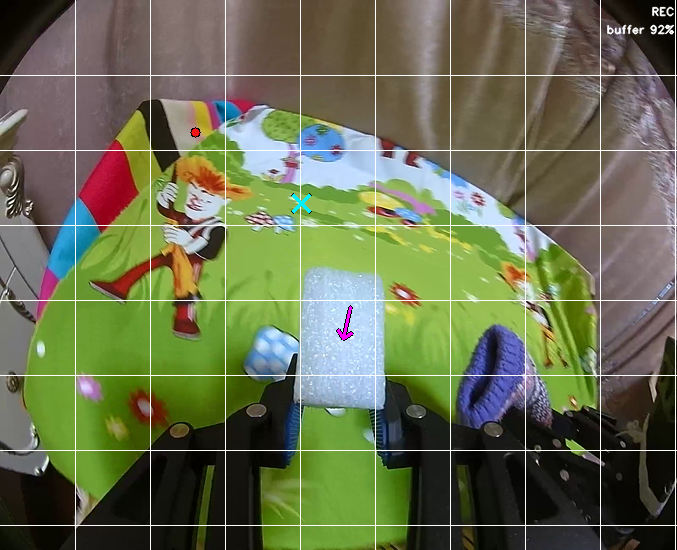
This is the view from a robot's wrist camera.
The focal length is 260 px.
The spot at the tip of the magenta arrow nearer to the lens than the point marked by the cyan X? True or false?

True

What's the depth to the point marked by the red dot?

About 28.4 centimeters

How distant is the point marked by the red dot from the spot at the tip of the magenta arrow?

About 37.6 centimeters

